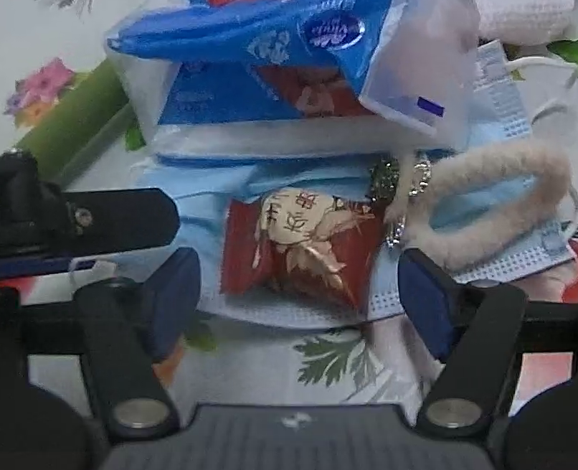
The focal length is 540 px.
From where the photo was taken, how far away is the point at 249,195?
0.227 meters

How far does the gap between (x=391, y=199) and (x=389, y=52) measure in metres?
0.058

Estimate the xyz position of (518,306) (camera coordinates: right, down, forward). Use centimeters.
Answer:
(4.4, 1.5, 9.6)

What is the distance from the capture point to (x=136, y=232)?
16.4 cm

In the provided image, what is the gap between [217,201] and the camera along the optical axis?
0.719ft

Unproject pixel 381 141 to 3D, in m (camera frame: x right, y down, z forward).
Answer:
(0.036, -0.036, 0.203)

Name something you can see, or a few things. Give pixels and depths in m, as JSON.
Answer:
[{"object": "tissue pack", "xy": [291, 48], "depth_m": 0.177}]

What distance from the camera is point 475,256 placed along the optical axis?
195 mm

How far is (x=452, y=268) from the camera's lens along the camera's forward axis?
0.196m

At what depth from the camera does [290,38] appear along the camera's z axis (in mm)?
175

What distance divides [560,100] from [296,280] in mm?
155

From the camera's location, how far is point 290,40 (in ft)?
0.576

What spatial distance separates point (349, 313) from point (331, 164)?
0.063 metres

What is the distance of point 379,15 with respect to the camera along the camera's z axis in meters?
0.168

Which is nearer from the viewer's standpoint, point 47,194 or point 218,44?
point 47,194

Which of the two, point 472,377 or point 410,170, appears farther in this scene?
point 410,170

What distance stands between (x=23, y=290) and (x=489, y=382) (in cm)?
22.8

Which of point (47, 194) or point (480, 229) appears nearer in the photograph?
point (47, 194)
